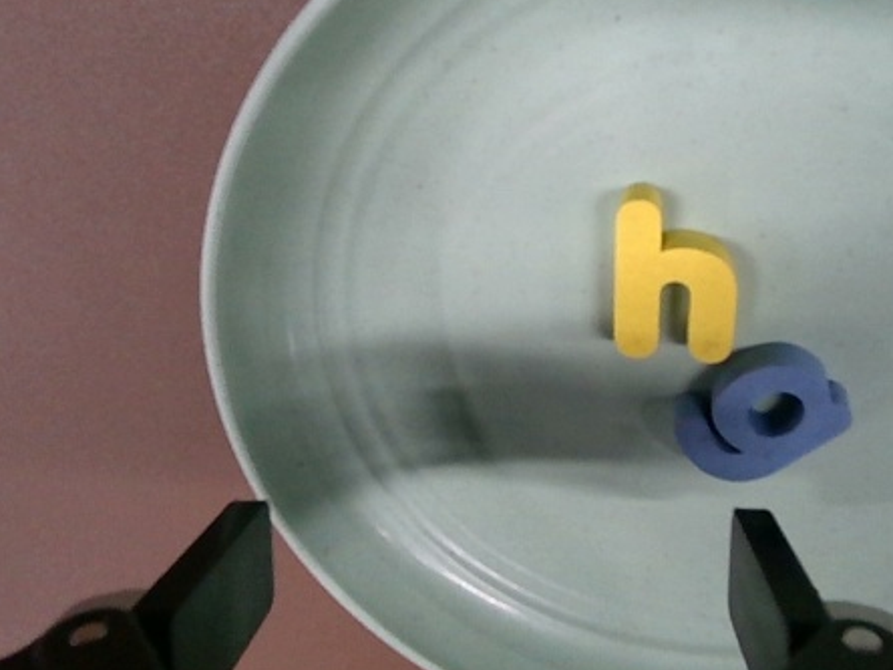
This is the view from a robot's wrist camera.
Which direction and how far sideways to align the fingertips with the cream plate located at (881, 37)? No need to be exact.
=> right 7 centimetres
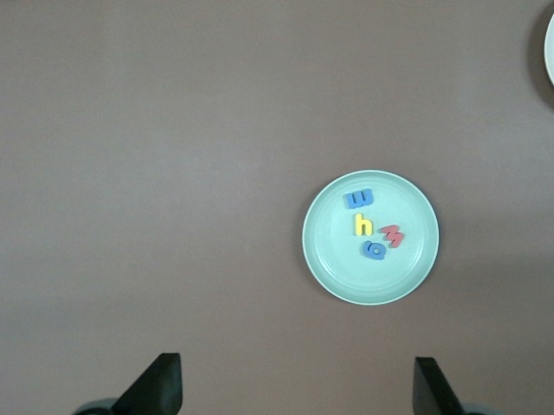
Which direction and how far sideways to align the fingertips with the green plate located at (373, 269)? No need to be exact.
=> right 9 centimetres
